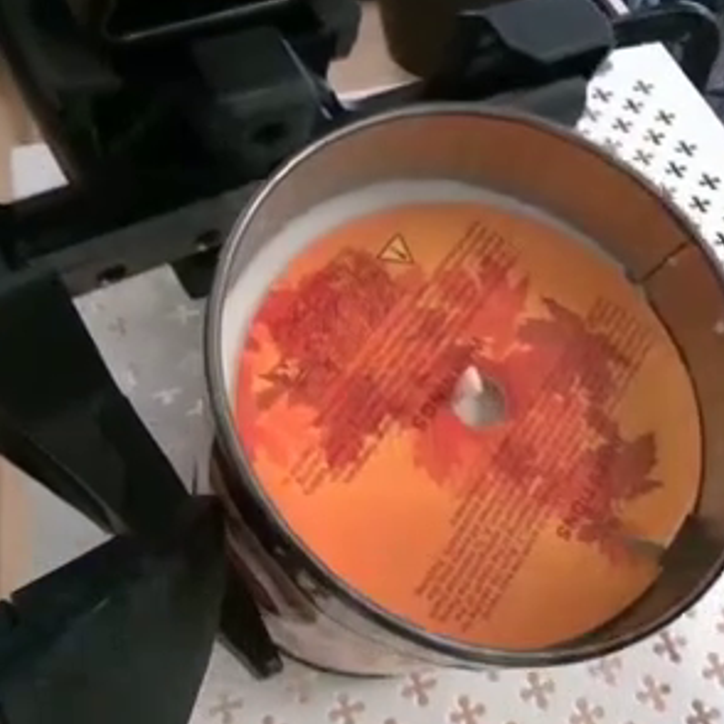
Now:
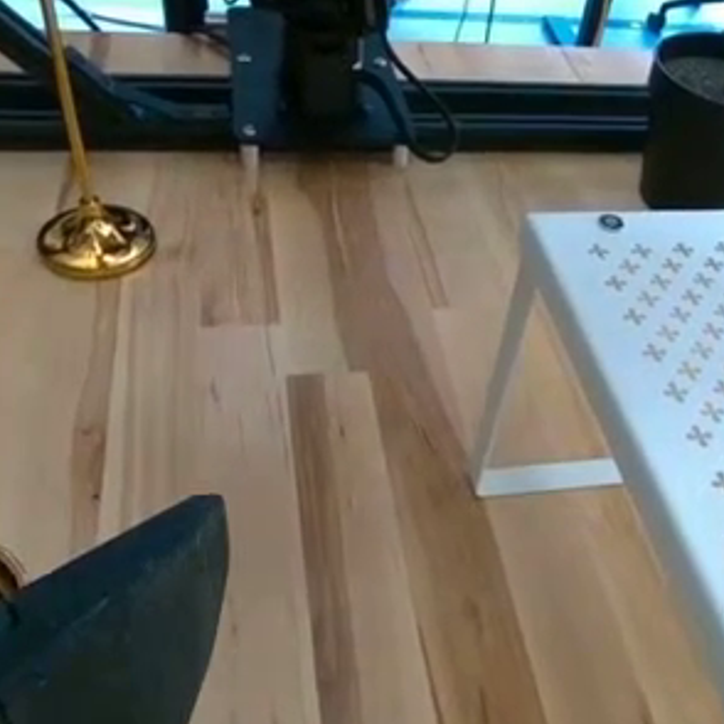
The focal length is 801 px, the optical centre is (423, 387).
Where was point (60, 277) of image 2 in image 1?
out of view
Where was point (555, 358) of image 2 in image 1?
hidden
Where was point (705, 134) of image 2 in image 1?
out of view
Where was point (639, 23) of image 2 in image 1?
out of view
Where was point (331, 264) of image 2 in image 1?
hidden
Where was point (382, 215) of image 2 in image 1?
hidden
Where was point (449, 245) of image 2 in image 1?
hidden
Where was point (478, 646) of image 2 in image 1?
hidden
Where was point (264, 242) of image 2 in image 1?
out of view
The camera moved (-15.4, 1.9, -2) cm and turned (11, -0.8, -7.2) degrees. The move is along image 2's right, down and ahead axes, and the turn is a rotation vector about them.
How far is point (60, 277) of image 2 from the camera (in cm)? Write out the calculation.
Match in image 1: out of view, so can't triangulate
Depth by eye: about 45.6 cm
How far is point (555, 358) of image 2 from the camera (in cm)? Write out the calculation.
Match in image 1: hidden, so can't triangulate
Depth by eye: about 45.7 cm
